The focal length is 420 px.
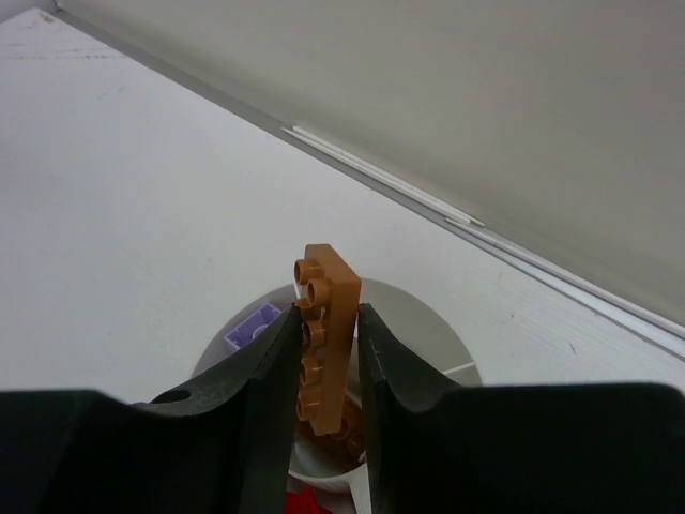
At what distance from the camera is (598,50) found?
0.732 ft

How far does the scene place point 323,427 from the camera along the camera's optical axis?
0.151 m

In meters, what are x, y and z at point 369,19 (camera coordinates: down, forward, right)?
(-0.173, 0.303, 0.018)

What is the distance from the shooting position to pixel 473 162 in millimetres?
339

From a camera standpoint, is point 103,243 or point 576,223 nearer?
point 576,223

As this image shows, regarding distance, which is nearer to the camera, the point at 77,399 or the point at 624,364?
the point at 77,399

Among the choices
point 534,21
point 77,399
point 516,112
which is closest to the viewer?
point 77,399

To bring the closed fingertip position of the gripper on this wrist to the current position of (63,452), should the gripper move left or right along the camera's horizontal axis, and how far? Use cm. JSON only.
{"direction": "left", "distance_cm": 1.6}

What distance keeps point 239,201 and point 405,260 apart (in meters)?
0.165

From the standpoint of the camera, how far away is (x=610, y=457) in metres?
0.031

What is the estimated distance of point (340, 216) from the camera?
37.8 centimetres

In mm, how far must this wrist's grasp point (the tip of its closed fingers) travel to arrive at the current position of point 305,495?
107

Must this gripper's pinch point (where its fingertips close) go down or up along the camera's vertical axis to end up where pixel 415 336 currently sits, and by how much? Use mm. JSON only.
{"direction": "down", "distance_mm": 21}

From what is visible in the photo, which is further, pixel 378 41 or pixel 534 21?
pixel 378 41

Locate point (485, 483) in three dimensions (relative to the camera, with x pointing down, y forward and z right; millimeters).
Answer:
(16, 30, 10)

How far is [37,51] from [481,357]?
0.678 m

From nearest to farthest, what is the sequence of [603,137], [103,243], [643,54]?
[643,54], [603,137], [103,243]

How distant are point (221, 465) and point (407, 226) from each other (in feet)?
1.061

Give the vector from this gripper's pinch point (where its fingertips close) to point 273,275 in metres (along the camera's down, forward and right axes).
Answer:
(-0.006, 0.201, -0.054)

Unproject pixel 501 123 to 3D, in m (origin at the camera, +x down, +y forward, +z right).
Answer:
(-0.096, 0.295, 0.110)

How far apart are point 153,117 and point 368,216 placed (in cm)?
28.5

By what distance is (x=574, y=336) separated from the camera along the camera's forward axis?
30.4 cm

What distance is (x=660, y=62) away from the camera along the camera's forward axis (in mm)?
209

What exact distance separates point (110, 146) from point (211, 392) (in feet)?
1.525

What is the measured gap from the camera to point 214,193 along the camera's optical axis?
40.4cm

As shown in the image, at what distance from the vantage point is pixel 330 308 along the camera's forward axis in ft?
0.434

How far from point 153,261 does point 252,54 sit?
22.9 cm
